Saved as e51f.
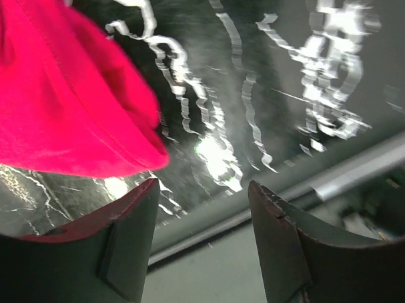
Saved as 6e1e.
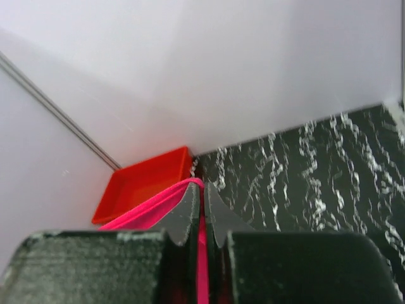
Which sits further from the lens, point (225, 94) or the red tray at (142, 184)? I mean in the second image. The red tray at (142, 184)
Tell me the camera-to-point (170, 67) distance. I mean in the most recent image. 82.0cm
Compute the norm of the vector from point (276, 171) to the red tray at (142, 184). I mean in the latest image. 63.5cm
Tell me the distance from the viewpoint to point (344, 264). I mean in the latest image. 3.1cm
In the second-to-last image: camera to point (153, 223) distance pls 13.8cm
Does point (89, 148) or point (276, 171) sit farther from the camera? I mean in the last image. Point (89, 148)
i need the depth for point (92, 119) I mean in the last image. 103.1cm
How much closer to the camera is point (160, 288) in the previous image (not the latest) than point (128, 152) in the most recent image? 90.2cm
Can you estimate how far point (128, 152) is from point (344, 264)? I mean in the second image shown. 119.0cm
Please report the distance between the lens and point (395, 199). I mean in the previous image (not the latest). 23.5cm
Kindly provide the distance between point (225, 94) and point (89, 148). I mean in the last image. 67.4cm
